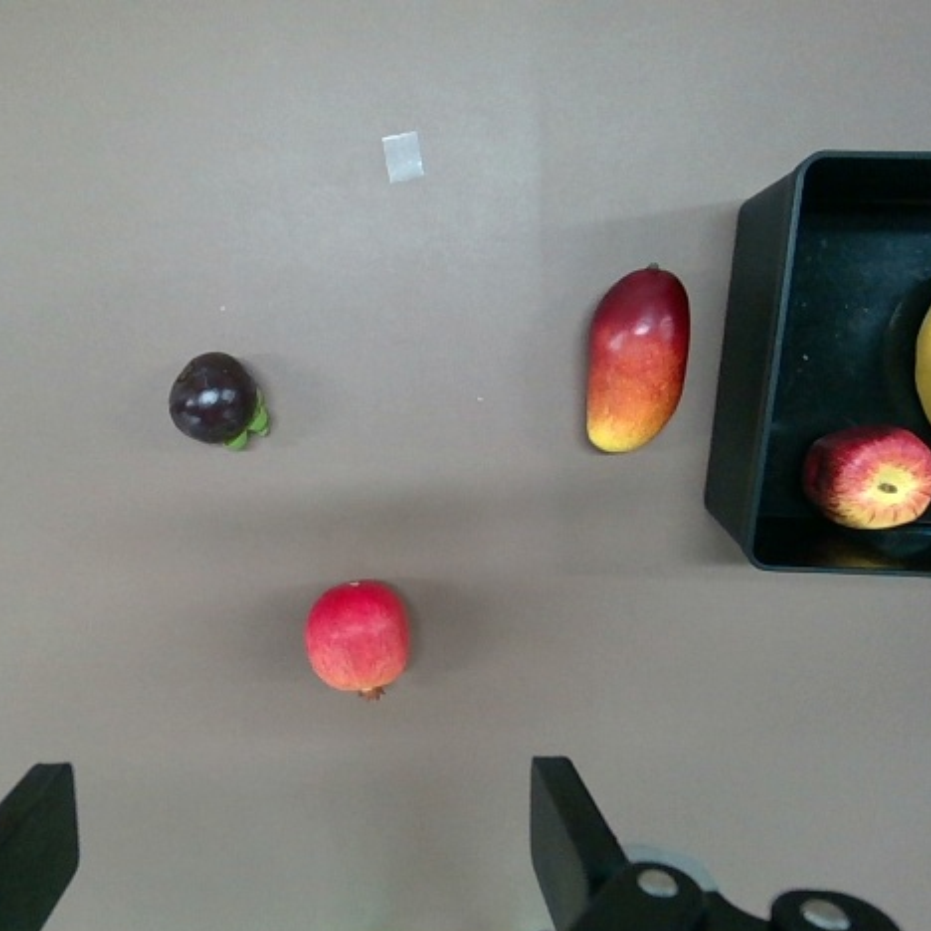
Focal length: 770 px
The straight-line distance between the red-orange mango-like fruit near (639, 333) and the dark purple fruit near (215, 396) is 27.5 cm.
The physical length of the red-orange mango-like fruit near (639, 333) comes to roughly 11.6 cm.
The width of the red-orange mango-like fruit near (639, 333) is 6.1 cm.
